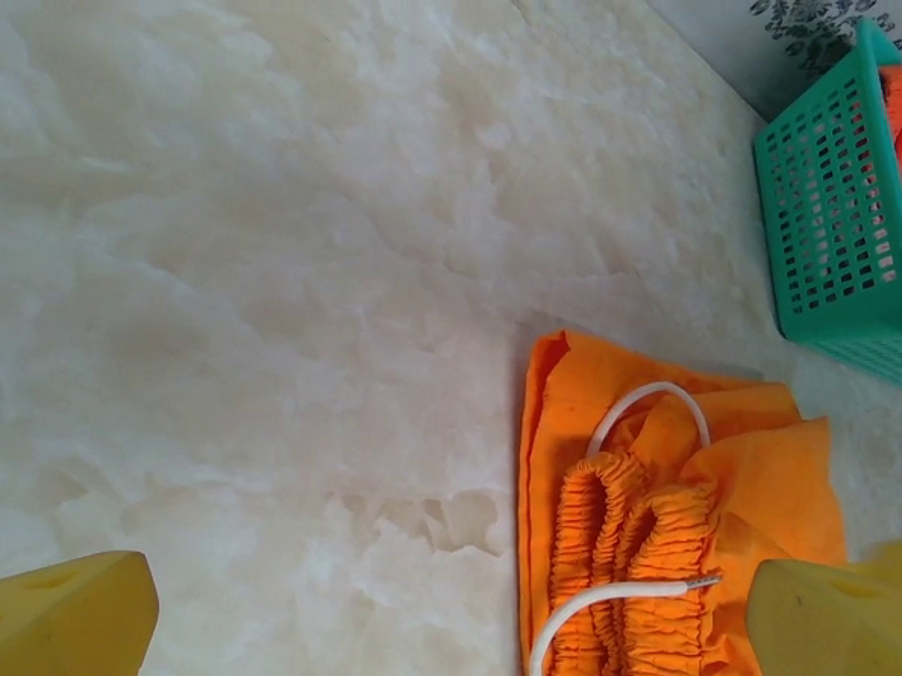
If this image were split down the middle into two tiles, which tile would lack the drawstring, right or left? left
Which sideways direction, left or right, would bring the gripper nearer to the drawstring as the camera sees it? right
